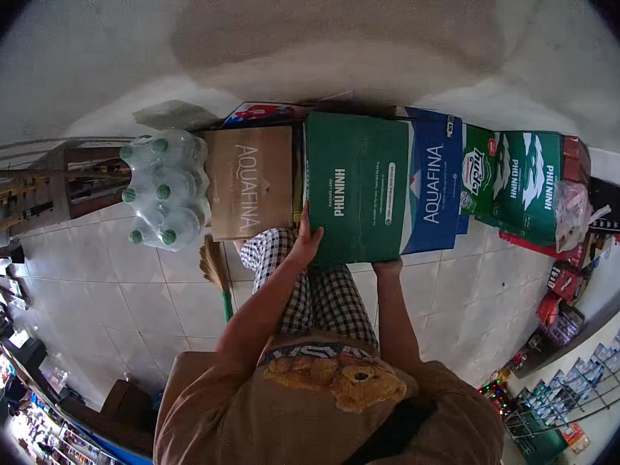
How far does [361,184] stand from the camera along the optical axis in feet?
1.797

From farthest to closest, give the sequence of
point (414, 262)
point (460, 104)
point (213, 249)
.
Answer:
point (414, 262)
point (213, 249)
point (460, 104)

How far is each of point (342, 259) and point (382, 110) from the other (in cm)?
43.1

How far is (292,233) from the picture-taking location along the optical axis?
617mm

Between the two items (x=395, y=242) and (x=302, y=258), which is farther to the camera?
(x=395, y=242)

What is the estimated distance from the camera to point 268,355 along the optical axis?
0.291 meters

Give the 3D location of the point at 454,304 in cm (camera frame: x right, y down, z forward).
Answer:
(99.3, 49.1, 135.5)

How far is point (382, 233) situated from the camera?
584 millimetres

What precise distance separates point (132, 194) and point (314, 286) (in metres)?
0.504

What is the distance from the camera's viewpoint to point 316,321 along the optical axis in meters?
0.546

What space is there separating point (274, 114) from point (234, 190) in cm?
26.5

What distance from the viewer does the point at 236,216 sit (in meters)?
0.740

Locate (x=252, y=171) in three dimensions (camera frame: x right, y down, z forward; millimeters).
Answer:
(-176, -188, 698)

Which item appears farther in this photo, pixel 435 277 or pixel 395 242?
pixel 435 277

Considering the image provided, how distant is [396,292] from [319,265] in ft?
0.693

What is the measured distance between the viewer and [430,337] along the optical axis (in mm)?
1456

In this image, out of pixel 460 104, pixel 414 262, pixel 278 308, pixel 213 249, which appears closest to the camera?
pixel 278 308

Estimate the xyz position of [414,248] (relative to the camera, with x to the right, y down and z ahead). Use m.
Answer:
(0.342, 0.052, 0.728)

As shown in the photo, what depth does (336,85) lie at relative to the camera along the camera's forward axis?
0.497 meters

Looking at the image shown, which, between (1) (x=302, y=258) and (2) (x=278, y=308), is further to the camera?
(1) (x=302, y=258)

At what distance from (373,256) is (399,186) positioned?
195 mm

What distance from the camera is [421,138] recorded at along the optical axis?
62.1 cm

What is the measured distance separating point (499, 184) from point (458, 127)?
13.37 inches
